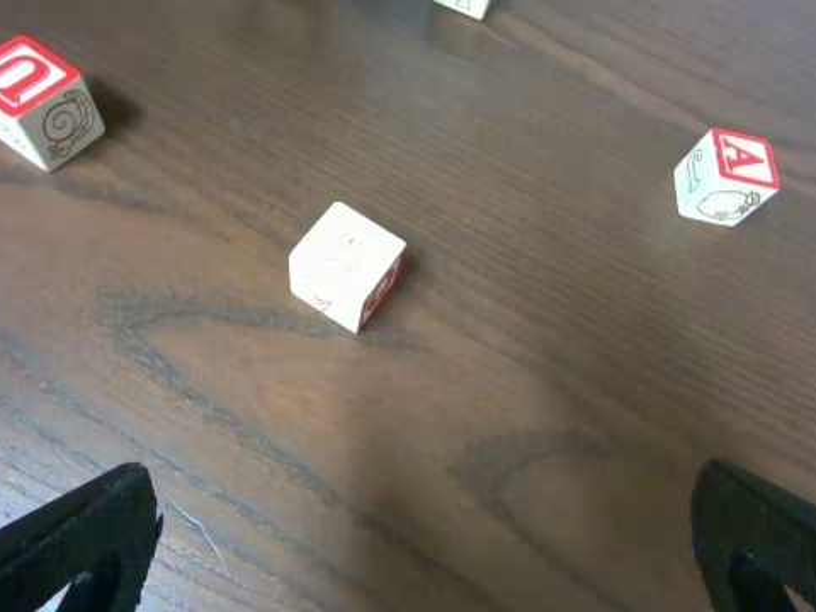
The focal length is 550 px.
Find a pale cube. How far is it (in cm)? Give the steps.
Position in the image: (728, 175)
Edge pixels: (717, 222), (737, 133)
Apparent size = sqrt((737 - 717)^2 + (222 - 133)^2) = 91 px
Physical size: about 4.1 cm
Depth = focal length * physical size / apparent size = 550 * 4.1 / 91 = 24.8 cm
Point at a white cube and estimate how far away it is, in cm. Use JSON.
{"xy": [21, 84], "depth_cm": 19.5}
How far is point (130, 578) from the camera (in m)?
0.09
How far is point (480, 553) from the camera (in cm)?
18.3
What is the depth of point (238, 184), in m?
0.23
